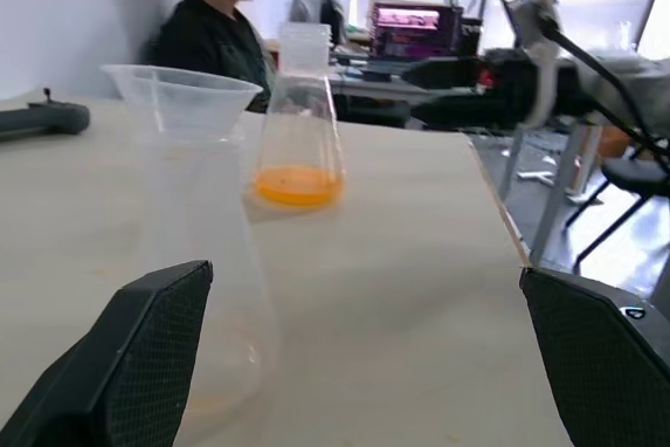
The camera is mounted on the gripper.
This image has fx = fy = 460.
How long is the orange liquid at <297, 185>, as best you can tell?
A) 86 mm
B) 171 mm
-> A)
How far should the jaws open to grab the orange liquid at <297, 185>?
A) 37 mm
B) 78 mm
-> A)
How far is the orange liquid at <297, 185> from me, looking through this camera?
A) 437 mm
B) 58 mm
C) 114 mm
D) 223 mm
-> A)
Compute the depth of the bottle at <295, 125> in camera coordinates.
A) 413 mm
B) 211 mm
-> A)
